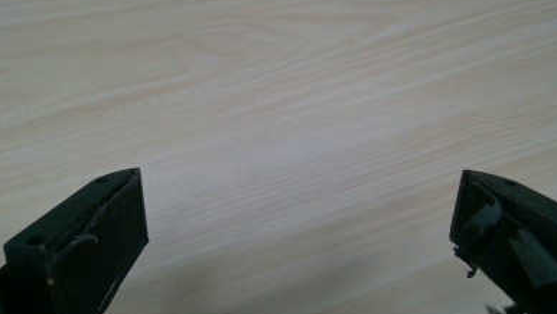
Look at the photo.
I need the depth offset of point (498, 43) relative to point (289, 235), please.
Answer: Along the viewing axis, point (498, 43) lies beyond point (289, 235) by 64 millimeters.
State how much farther from the camera point (455, 114) is than point (351, 285).
Answer: The depth gap between point (351, 285) and the farther point (455, 114) is 43 millimeters.
Tell me how far it is between point (181, 18) and point (351, 285).
Answer: Point (351, 285) lies at a distance from point (181, 18) of about 161 millimeters.
How far from the camera would you say point (189, 270) is?
Answer: Along the camera's viewing axis, point (189, 270) is 110 millimeters out.
Which sits closer to the camera, point (181, 18) or point (305, 265), in this frame?
Answer: Checking point (181, 18) against point (305, 265), the one with less depth is point (305, 265).
